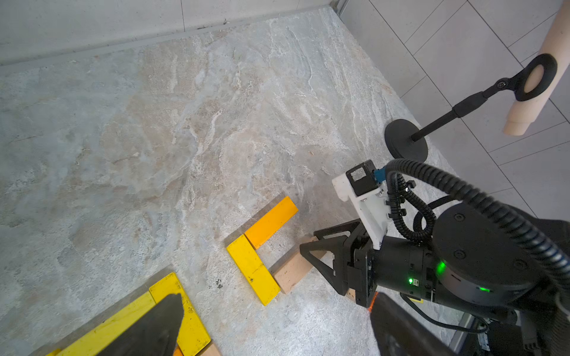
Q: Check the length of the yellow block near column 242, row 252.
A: 89 millimetres
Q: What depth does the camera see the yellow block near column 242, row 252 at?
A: 272 millimetres
